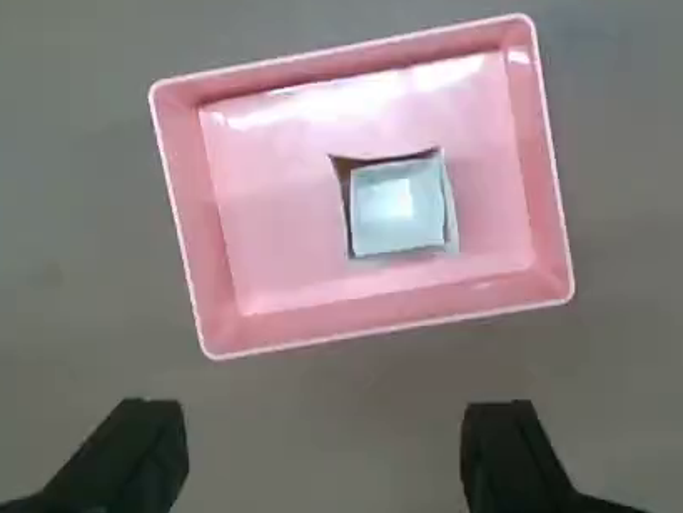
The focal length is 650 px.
the point at column 379, row 319 depth	56.7 cm
the point at column 670, row 400 distance to camera	63.9 cm
distance camera to the point at column 176, row 109	57.5 cm
